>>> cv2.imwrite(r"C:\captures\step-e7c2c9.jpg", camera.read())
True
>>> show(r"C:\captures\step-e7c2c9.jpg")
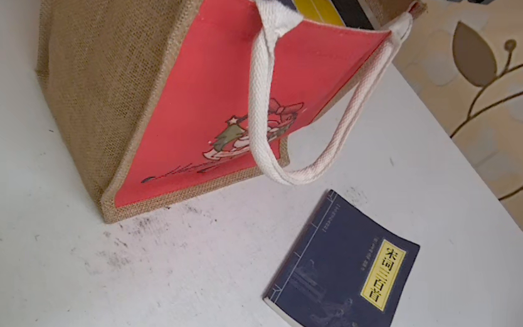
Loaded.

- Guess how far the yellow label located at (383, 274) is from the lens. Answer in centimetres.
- Roughly 50.0 cm.
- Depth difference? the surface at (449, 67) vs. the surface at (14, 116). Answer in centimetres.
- 38.3 cm, approximately.
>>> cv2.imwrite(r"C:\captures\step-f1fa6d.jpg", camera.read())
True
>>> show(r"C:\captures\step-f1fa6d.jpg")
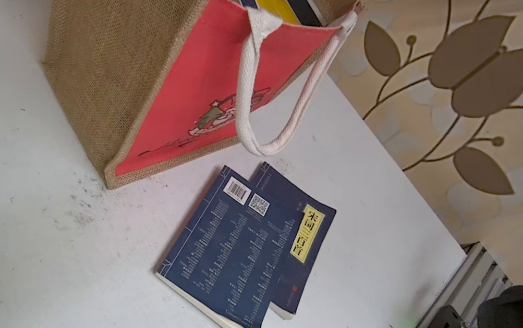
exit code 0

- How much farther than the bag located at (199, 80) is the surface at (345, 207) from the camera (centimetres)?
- Looks like 27.6 cm.
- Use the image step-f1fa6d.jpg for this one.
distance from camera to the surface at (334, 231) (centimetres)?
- The camera is 56.3 cm from the surface at (334, 231).
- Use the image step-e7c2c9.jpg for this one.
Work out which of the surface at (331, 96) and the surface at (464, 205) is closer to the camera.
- The surface at (331, 96) is nearer.
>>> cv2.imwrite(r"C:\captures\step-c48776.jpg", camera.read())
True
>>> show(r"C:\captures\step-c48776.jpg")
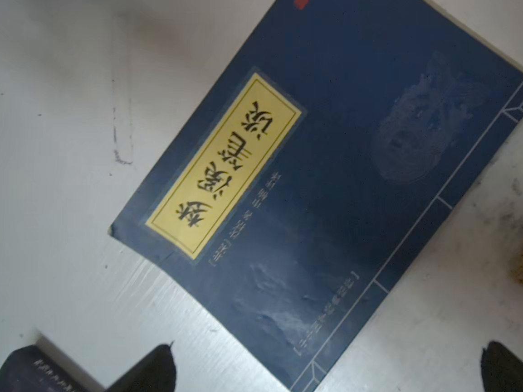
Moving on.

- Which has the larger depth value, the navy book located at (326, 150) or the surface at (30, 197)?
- The surface at (30, 197) sits farther back.
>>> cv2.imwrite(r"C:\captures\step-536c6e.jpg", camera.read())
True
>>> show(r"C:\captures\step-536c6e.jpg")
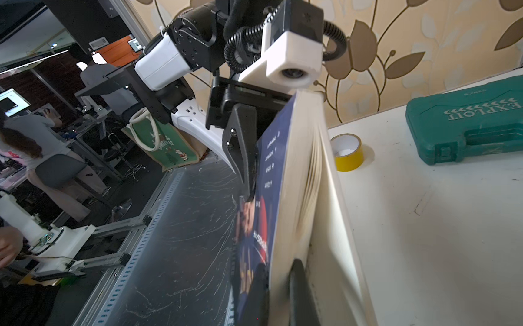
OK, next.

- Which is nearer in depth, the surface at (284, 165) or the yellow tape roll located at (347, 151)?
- Looks like the surface at (284, 165).
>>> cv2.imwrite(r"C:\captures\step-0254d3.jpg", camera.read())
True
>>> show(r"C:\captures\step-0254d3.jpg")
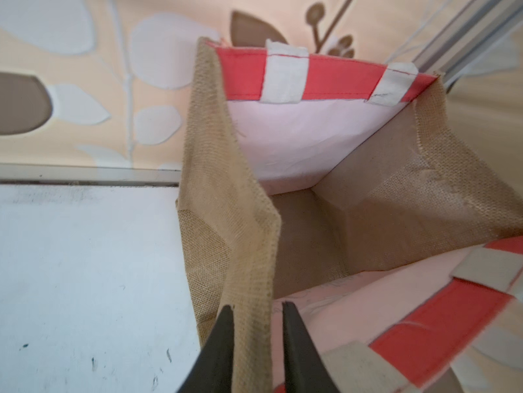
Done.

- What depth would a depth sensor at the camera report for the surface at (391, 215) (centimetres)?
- 28.0 cm, roughly.
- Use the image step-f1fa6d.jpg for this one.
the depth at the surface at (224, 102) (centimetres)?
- I'd estimate 38.6 cm.
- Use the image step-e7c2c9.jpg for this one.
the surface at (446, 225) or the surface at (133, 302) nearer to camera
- The surface at (133, 302) is nearer.
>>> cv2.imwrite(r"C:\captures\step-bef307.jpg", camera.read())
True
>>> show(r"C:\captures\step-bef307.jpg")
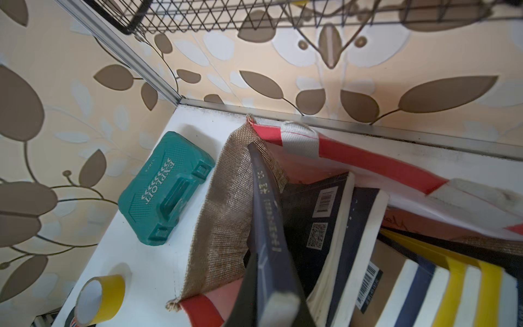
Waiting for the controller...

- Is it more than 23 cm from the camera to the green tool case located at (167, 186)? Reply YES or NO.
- YES
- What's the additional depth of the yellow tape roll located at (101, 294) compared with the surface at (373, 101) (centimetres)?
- The gap is 8.2 cm.
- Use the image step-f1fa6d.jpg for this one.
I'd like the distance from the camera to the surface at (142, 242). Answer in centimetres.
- It's 37.9 cm away.
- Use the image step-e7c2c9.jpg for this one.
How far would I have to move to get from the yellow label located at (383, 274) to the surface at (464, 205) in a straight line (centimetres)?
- approx 23.8 cm
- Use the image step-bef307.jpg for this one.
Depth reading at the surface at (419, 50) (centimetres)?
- 24.8 cm, roughly.
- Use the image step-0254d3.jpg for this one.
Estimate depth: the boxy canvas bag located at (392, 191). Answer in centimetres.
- 27.0 cm.
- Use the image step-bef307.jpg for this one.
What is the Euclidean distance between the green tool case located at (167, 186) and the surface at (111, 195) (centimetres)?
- approx 31.6 cm
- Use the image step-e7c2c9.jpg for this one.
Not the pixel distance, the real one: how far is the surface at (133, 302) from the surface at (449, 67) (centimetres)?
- Estimated: 68.3 cm.
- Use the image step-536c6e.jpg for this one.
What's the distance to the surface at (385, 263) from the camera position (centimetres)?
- 34.2 cm or so.
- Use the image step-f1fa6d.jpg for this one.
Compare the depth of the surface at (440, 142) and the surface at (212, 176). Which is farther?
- The surface at (440, 142) is the farther one.
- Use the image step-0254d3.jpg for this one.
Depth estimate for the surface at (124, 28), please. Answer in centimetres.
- Around 17.1 cm.
